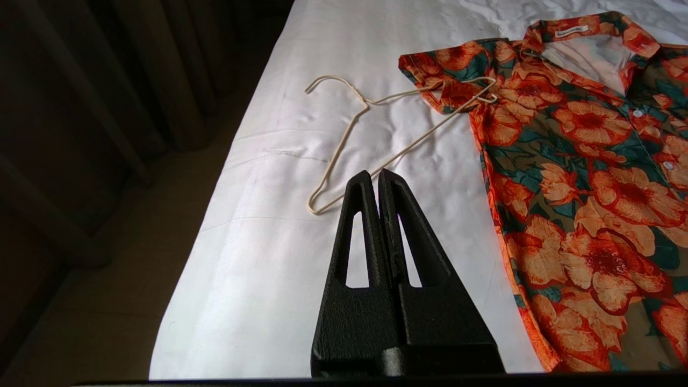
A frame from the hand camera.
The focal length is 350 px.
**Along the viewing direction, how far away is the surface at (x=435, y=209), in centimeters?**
About 41.6 centimeters.

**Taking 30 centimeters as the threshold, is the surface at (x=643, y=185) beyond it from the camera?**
Yes.

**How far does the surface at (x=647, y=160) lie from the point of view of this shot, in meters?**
About 0.469 meters.

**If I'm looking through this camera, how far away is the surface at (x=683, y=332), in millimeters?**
About 316 millimeters.

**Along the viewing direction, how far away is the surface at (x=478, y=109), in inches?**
About 21.0 inches.

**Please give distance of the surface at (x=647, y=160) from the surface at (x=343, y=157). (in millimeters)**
About 416 millimeters.

